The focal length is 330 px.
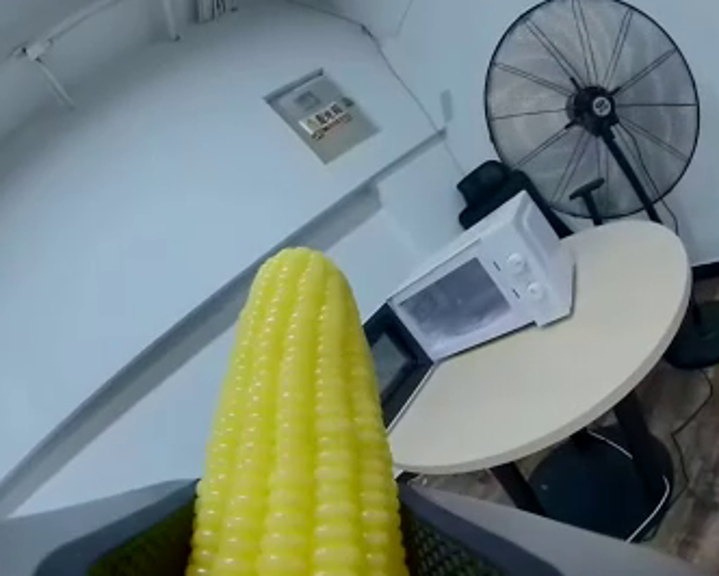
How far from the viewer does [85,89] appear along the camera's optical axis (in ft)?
4.755

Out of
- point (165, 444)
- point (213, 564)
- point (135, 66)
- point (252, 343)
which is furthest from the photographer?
point (135, 66)

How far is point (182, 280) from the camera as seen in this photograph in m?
1.436

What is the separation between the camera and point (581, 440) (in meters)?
1.187

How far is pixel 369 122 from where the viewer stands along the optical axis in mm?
1950

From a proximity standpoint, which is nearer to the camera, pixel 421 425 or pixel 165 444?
pixel 421 425

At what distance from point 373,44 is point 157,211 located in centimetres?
183.4

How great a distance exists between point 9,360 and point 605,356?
2.266 metres

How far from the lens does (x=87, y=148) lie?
1399mm

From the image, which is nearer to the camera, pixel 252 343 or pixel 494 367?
pixel 252 343

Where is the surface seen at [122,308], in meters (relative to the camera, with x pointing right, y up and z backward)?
(-1.130, -0.075, -1.318)

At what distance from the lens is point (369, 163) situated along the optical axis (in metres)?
1.867

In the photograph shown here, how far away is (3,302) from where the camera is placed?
1107mm

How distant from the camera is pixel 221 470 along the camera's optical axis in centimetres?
7.0

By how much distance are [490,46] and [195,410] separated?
8.046 feet

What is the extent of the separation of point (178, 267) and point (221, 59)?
1.372 meters

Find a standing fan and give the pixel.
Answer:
[590,113]

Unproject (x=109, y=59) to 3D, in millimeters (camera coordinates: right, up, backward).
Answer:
(-1512, 1537, -1529)
